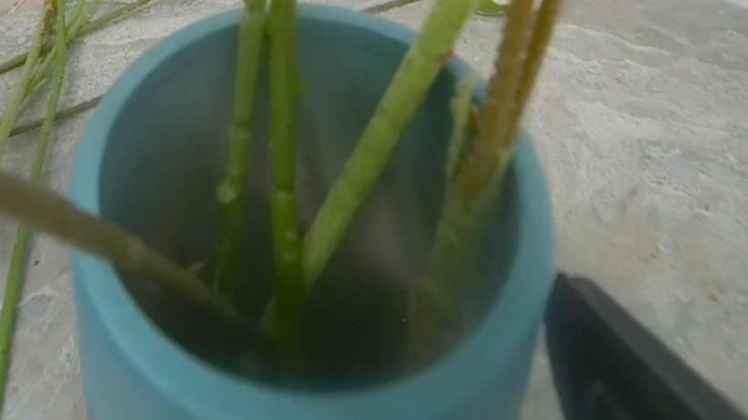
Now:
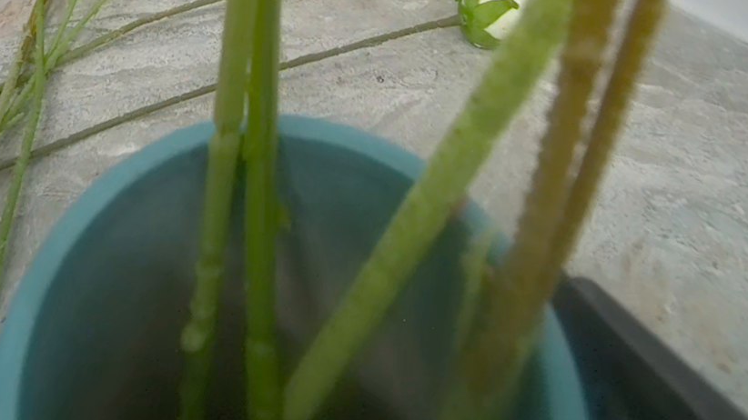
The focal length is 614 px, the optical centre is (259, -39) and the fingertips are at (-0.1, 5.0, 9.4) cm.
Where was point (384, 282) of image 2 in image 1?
[387, 129]
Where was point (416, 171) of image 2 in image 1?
[412, 37]
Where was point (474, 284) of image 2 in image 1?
[462, 119]
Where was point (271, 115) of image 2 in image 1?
out of view
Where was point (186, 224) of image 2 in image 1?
[218, 100]
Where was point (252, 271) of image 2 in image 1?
[276, 136]
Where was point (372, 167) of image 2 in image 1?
[375, 40]
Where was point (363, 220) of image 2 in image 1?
[368, 92]
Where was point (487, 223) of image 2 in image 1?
[471, 70]
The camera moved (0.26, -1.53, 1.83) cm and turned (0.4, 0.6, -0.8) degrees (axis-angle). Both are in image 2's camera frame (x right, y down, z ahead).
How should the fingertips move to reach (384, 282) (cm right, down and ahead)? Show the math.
Same point in image 1: (387, 129)
Lens distortion: small
With the camera's turn undone = (387, 129) rotated by (-0.4, -0.6, 0.8) degrees = (378, 135)
Parallax in y = 135 - 282 = -147 px
Pixels from centre = 135 - (-39) = 174 px
Depth = (focal length * move down - pixels from centre * move ahead) / parallax = (614 * (-1.53) - 174 * 1.83) / (-147) = (-939.42 - 318.42) / (-147) = -1257.84 / (-147) = 8.6 cm
Right of the camera ~ 1.8 cm
Down from the camera ~ 4.2 cm
From the fingertips = (right, down, depth) - fingertips = (1.8, 4.2, 8.6) - (-0.1, 5.0, 9.4) = (1.9, -0.8, -0.8) cm
Would closing now pinch that exact spot? maybe
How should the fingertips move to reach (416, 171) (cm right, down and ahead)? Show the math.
Same point in image 1: (412, 37)
Lens distortion: small
With the camera's turn undone = (412, 37) rotated by (-0.4, -0.6, 0.8) degrees = (404, 43)
Parallax in y = 43 - 171 = -128 px
Pixels from centre = 43 - (-39) = 82 px
Depth = (focal length * move down - pixels from centre * move ahead) / parallax = (614 * (-1.53) - 82 * 1.83) / (-128) = (-939.42 - 150.06) / (-128) = -1089.48 / (-128) = 8.5 cm
Right of the camera ~ 2.2 cm
Down from the camera ~ 2.7 cm
From the fingertips = (right, down, depth) - fingertips = (2.2, 2.7, 8.5) - (-0.1, 5.0, 9.4) = (2.3, -2.3, -0.9) cm
Would closing now pinch that exact spot? no
